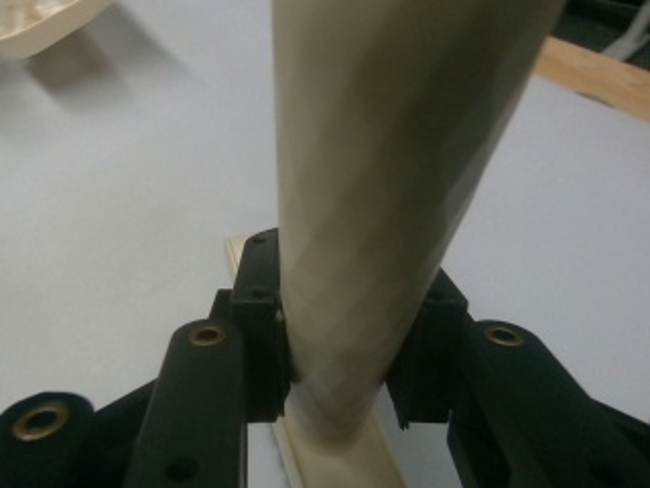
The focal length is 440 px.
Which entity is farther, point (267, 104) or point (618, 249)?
point (267, 104)

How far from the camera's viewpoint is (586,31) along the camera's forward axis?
1576 millimetres

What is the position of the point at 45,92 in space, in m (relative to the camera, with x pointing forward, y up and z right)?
(0.350, 0.128, -0.235)

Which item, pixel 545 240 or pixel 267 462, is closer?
pixel 267 462

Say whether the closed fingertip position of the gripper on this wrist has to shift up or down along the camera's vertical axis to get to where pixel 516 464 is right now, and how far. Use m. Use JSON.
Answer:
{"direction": "down", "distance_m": 0.020}

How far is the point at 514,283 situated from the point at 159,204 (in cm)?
21.9

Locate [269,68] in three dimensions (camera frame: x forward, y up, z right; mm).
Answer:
(369, 148, -48)

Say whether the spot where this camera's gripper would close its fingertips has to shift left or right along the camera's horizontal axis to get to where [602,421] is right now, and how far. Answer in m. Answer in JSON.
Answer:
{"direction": "right", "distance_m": 0.035}

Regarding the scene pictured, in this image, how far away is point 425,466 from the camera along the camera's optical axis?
0.639ft

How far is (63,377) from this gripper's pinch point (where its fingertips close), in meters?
0.176

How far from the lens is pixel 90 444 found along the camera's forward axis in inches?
2.20

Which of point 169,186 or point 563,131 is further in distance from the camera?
point 563,131

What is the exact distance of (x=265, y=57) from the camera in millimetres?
378

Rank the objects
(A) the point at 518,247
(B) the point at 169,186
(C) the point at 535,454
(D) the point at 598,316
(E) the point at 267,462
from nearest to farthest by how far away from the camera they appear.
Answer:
(C) the point at 535,454 < (E) the point at 267,462 < (D) the point at 598,316 < (A) the point at 518,247 < (B) the point at 169,186

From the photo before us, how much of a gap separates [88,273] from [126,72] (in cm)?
20.5

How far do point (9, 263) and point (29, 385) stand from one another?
85 millimetres

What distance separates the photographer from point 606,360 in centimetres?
22.7

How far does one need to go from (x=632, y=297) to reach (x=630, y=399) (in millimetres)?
58

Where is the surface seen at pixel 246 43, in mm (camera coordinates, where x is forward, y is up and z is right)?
(391, 180, -71)

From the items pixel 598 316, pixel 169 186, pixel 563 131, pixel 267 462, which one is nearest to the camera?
pixel 267 462

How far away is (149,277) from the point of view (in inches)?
9.77

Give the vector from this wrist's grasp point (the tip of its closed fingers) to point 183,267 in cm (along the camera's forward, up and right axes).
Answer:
(14.0, -0.7, -8.1)

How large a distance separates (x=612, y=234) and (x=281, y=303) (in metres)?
0.260

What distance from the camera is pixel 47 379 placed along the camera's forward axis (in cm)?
21.2

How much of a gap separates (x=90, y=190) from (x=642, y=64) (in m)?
1.726

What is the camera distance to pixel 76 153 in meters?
0.307

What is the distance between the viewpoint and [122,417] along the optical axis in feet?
0.206
